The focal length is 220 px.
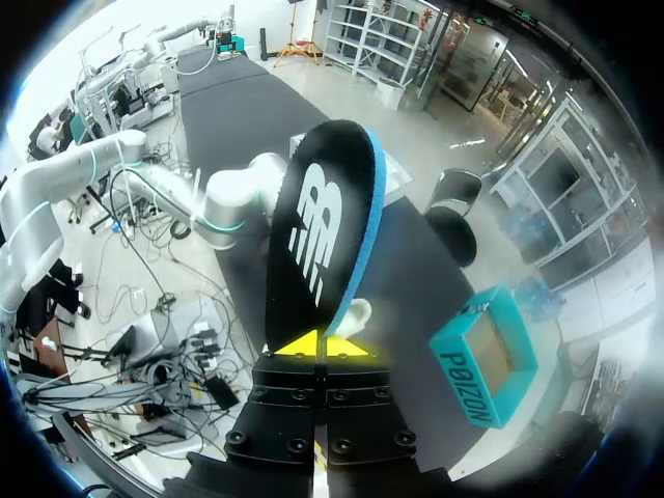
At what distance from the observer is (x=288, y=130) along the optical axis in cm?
87.8

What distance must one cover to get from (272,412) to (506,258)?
8.571ft

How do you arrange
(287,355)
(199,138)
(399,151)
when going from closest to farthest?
(287,355)
(199,138)
(399,151)

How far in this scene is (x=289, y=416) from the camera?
6.0cm

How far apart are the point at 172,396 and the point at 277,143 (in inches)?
57.56

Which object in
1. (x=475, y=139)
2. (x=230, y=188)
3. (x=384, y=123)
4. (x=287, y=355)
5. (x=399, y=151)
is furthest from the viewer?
(x=475, y=139)

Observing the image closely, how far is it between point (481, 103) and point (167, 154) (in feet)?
23.909

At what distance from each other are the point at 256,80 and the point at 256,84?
9.2cm

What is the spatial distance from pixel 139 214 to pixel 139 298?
2.489 feet

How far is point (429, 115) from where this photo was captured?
9.284 feet

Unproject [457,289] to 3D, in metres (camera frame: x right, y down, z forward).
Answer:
(0.461, 0.134, 0.659)

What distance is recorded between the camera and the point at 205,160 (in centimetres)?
74.9

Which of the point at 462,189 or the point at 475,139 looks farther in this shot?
the point at 475,139

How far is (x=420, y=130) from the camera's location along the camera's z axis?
252.5 cm

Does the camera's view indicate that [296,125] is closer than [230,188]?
No

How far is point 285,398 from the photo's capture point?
70 millimetres

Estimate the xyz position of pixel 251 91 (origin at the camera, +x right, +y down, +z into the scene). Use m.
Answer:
(-0.455, -0.990, 1.037)

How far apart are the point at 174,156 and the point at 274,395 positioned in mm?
2312

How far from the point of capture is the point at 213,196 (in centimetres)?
35.8

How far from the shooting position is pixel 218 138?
81.4 centimetres

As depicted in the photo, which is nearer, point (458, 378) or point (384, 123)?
point (458, 378)

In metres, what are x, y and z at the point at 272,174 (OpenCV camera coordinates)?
(-0.112, -0.164, 0.439)

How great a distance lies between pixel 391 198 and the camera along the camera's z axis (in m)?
0.725
